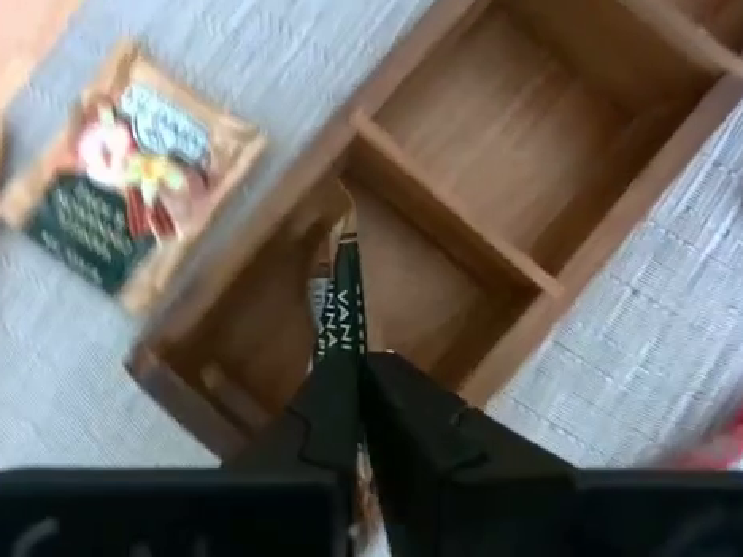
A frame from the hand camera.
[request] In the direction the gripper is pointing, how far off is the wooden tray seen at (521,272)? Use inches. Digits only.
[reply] 1.3
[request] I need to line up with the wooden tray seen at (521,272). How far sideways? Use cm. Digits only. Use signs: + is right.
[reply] 4.6
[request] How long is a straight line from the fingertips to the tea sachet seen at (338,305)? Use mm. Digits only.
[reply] 13
